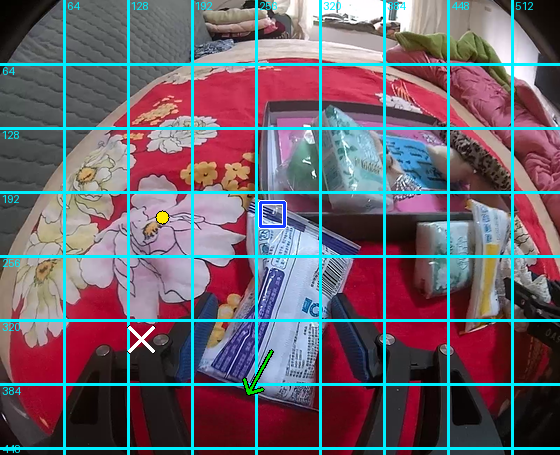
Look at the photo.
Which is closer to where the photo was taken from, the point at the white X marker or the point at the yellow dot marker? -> The point at the white X marker.
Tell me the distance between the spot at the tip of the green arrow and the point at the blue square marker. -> 0.107 metres.
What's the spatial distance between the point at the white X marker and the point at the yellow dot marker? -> 0.107 metres.
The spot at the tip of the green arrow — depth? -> 0.100 metres.
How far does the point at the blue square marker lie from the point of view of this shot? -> 0.126 metres.
